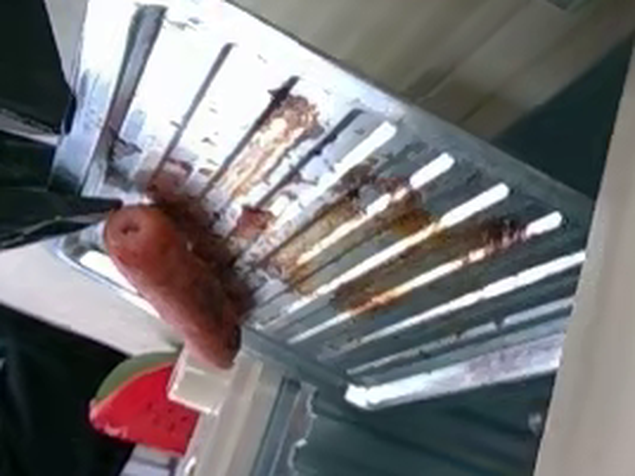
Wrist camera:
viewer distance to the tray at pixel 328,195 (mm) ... 250
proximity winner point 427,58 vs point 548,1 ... point 548,1
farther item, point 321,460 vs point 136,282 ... point 321,460
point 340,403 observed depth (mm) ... 459
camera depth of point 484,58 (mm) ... 278
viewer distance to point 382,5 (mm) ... 272
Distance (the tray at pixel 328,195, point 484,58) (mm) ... 70
